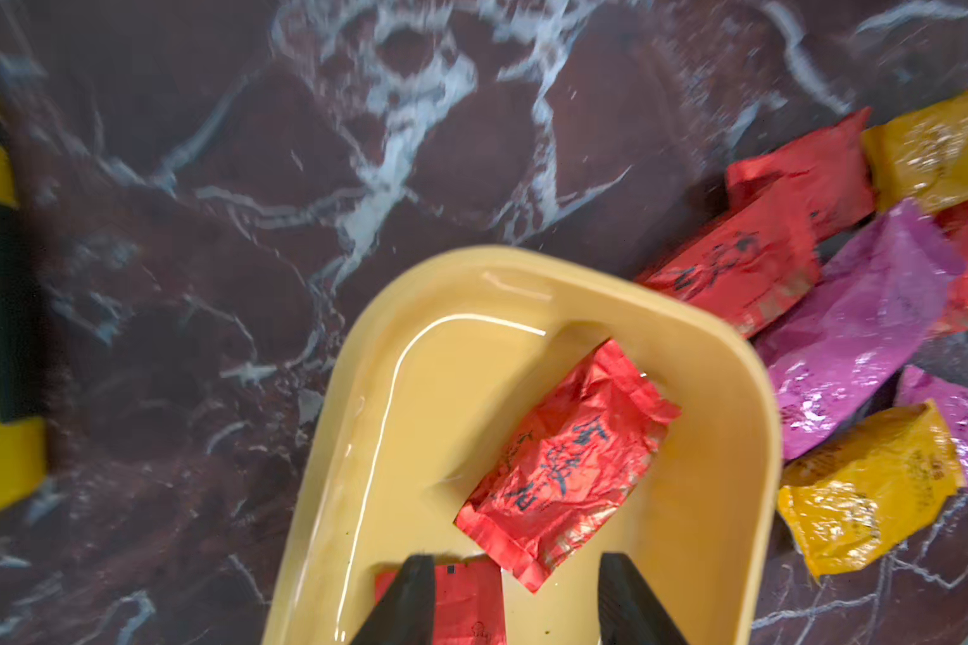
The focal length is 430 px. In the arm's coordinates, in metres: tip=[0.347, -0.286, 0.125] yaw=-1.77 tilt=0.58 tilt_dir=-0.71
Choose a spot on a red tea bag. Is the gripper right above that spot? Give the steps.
Red tea bag: pixel (472, 642)
Spot straight below the gripper: (448, 457)
Gap right in the picture ≈ 0.007 m
Gap up in the picture ≈ -0.067 m
Picture right, in the arm's axes = (cos(yaw), sin(yaw)) = (cos(-1.77), sin(-1.77)) = (-0.198, -0.980)
Picture up, in the arm's axes = (-sin(yaw), cos(yaw)) = (0.980, -0.198)
Move = gap right × picture right + gap up × picture up = 0.007 × (-0.198, -0.980) + (-0.067) × (0.980, -0.198) = (-0.067, 0.006) m
Target = tip + move = (0.347, -0.286) + (-0.067, 0.006) = (0.280, -0.280) m
Length of the move = √((-0.067)² + 0.006²) = 0.067 m
Lined up (within 0.02 m)? 0.067 ≥ 0.02, so no
